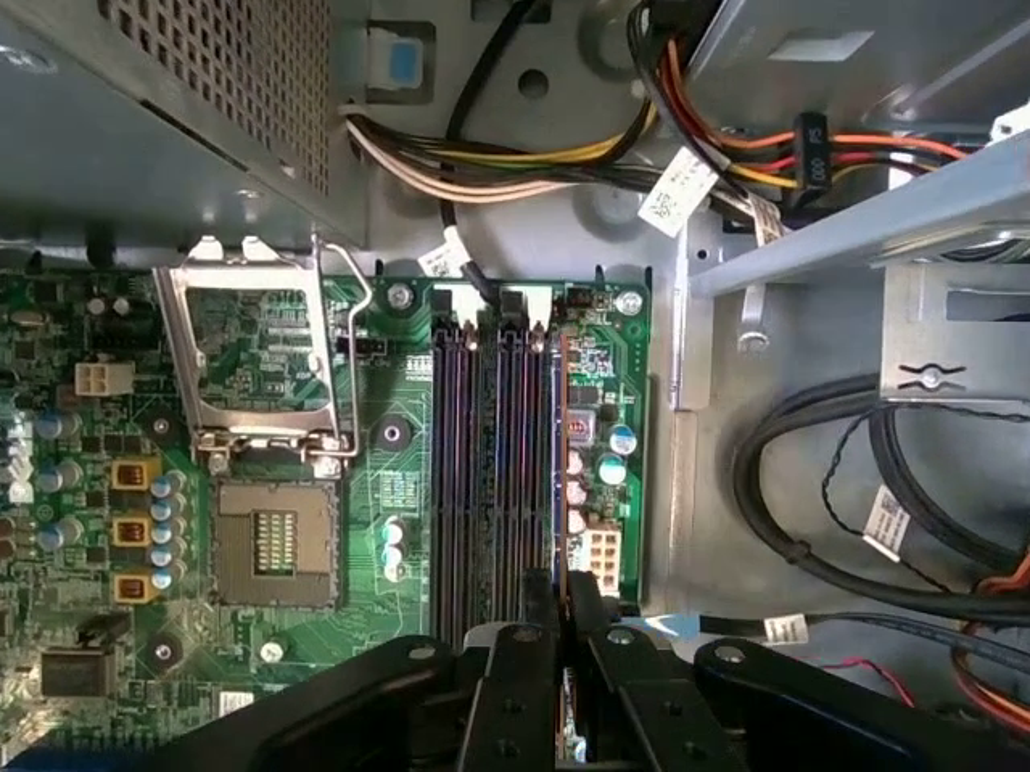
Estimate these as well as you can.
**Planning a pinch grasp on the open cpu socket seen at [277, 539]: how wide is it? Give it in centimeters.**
roughly 3.8 centimeters

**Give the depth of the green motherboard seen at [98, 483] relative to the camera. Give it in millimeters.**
roughly 205 millimeters

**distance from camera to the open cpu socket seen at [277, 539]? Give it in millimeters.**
roughly 205 millimeters

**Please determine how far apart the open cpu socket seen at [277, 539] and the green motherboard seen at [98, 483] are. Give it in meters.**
roughly 0.061 meters

